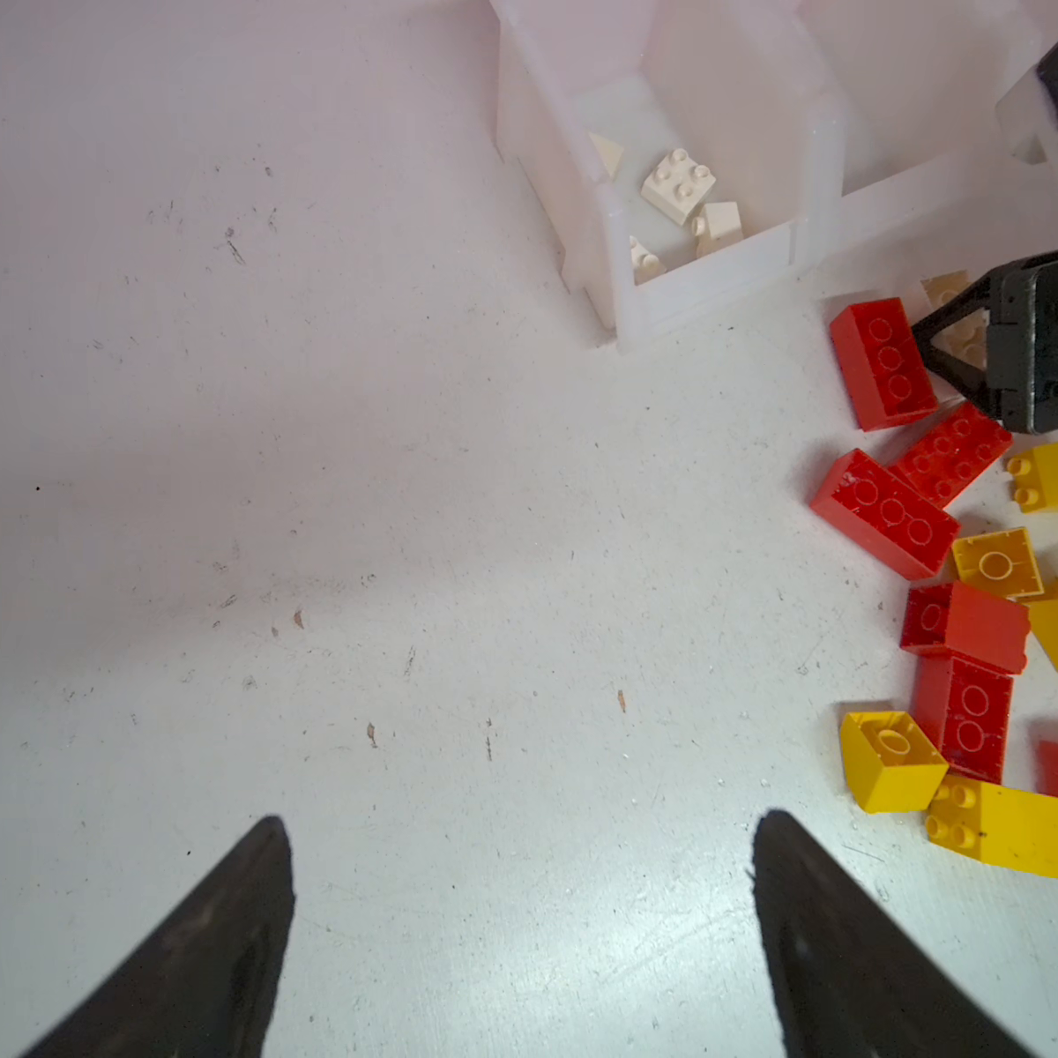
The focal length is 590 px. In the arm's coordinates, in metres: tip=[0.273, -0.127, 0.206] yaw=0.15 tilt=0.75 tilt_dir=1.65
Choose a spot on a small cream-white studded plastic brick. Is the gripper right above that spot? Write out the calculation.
Small cream-white studded plastic brick: at (677, 185)
Spot straight below the gripper: (479, 755)
Offset right in the picture ≈ 0.111 m
Offset up in the picture ≈ 0.295 m
Picture right, in the arm's axes = (cos(yaw), sin(yaw)) = (cos(0.15), sin(0.15)) = (0.989, 0.149)
Picture up, in the arm's axes = (-sin(yaw), cos(yaw)) = (-0.149, 0.989)
Move = offset right × picture right + offset up × picture up = 0.111 × (0.989, 0.149) + 0.295 × (-0.149, 0.989) = (0.066, 0.308) m
New position = tip + move = (0.273, -0.127) + (0.066, 0.308) = (0.339, 0.181) m
Length of the move = √(0.066² + 0.308²) = 0.315 m
Lined up (within 0.02 m)? 0.315 ≥ 0.02, so no
